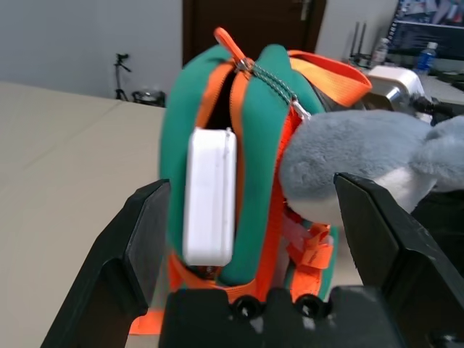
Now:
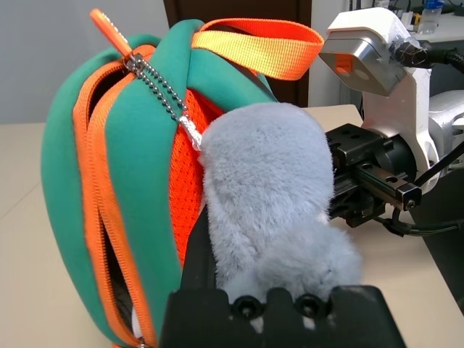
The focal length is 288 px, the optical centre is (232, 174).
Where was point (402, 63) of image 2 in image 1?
[417, 109]
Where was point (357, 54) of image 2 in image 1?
[388, 96]
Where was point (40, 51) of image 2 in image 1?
[50, 20]
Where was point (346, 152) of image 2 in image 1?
hidden
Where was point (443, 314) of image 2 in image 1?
hidden
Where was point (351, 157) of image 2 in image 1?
hidden
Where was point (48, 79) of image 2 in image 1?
[51, 49]
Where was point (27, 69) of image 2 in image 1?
[33, 34]
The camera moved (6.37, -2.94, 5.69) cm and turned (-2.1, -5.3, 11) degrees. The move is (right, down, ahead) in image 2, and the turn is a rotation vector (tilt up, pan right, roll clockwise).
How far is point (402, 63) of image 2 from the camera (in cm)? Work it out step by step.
Match in image 1: (417, 109)
Lens distortion: small
Without the rotation = (417, 109) rotated by (2.1, 5.3, -11) degrees = (441, 54)
Shift in x = 441 − 402 = 39 px
Pixels from centre = 441 − 232 = 209 px
Depth = (focal length × move right − pixels from centre × move ahead) ÷ shift = (288 × 6.37 − 209 × 5.69) ÷ 39 = (1834.56 − 1189.21) ÷ 39 = 645.35 ÷ 39 = 16.5 cm
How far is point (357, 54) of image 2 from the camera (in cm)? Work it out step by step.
Match in image 1: (388, 96)
Lens distortion: small
Without the rotation = (388, 96) rotated by (2.1, 5.3, -11) degrees = (406, 47)
Shift in x = 406 − 357 = 49 px
Pixels from centre = 406 − 232 = 174 px
Depth = (focal length × move right − pixels from centre × move ahead) ÷ shift = (288 × 6.37 − 174 × 5.69) ÷ 49 = (1834.56 − 990.06) ÷ 49 = 844.5 ÷ 49 = 17.2 cm
